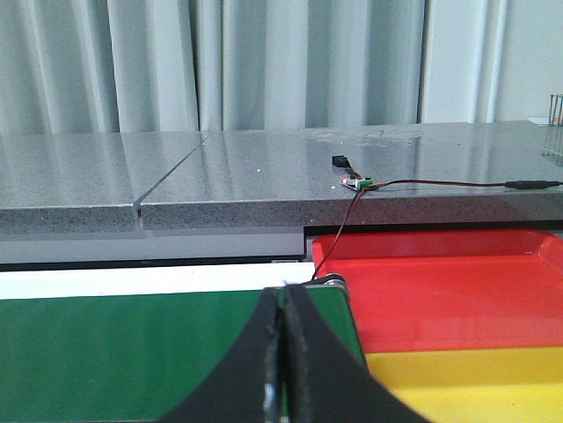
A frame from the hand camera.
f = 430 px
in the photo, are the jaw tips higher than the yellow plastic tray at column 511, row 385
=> Yes.
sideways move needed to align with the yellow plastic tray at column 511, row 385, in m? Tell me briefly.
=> Probably 0.192 meters to the right.
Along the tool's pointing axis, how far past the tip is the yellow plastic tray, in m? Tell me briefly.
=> 0.194 meters ahead.
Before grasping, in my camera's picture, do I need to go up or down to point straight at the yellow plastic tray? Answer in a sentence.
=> Shift down, then it points at the yellow plastic tray.
